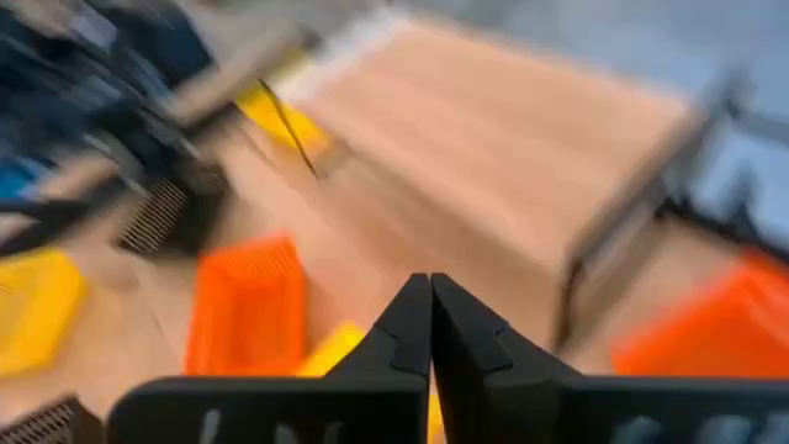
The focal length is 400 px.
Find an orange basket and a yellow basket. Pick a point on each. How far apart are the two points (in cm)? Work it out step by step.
Orange basket: pixel (248, 334), depth ~ 45.2 cm
Yellow basket: pixel (42, 283), depth ~ 51.8 cm
Offset across the image ~ 29.9 cm
Depth offset = 51.8 - 45.2 = 6.6 cm
Straight-line distance = sqrt(offset across the image**2 + depth offset**2) = sqrt(29.9**2 + 6.6**2) = 30.6 cm
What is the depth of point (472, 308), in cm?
7.8
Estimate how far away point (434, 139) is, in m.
0.36
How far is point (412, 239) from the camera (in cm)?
46.6
